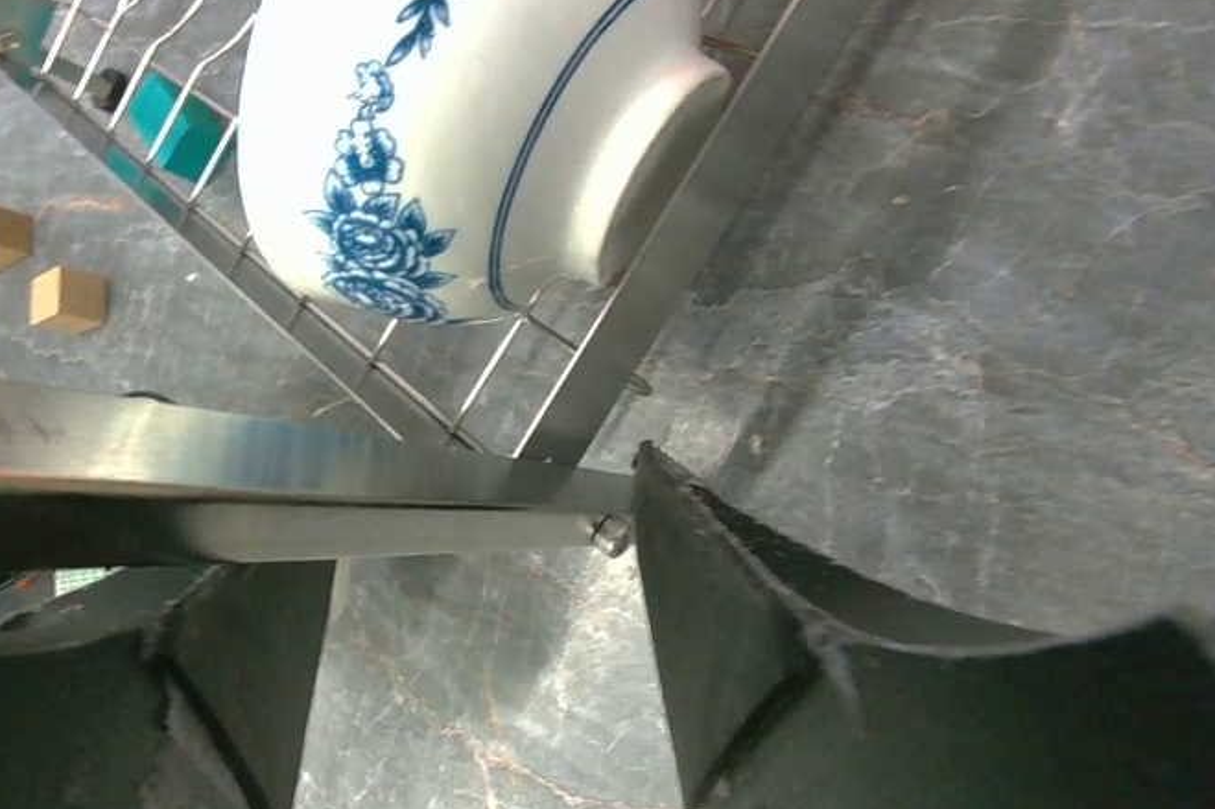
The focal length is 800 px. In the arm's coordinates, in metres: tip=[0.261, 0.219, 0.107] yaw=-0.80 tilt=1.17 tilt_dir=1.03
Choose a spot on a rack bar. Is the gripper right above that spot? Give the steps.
Rack bar: at (177, 457)
Spot straight below the gripper: (485, 466)
Error right in the picture ≈ 0.001 m
Error up in the picture ≈ -0.004 m
Picture right, in the arm's axes = (cos(yaw), sin(yaw)) = (cos(-0.80), sin(-0.80)) = (0.697, -0.717)
Picture up, in the arm's axes = (-sin(yaw), cos(yaw)) = (0.717, 0.697)
Move = error right × picture right + error up × picture up = 0.001 × (0.697, -0.717) + (-0.004) × (0.717, 0.697) = (-0.002, -0.004) m
Target = tip + move = (0.261, 0.219) + (-0.002, -0.004) = (0.259, 0.215) m
Length of the move = √((-0.002)² + (-0.004)²) = 0.004 m
Lined up (within 0.02 m)? 0.004 < 0.02, so yes
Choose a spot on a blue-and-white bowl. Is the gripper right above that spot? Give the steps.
Blue-and-white bowl: at (454, 98)
Spot straight below the gripper: (485, 466)
Error right in the picture ≈ 0.015 m (measured in the arm's xy plane; from this camera angle, the point appears left of the landing spot)
Error up in the picture ≈ 0.055 m
Picture right, in the arm's axes = (cos(yaw), sin(yaw)) = (cos(-0.80), sin(-0.80)) = (0.697, -0.717)
Picture up, in the arm's axes = (-sin(yaw), cos(yaw)) = (0.717, 0.697)
Move = error right × picture right + error up × picture up = 0.015 × (0.697, -0.717) + 0.055 × (0.717, 0.697) = (0.050, 0.028) m
Target = tip + move = (0.261, 0.219) + (0.050, 0.028) = (0.311, 0.247) m
Length of the move = √(0.050² + 0.028²) = 0.057 m
Lined up (within 0.02 m)? 0.057 ≥ 0.02, so no
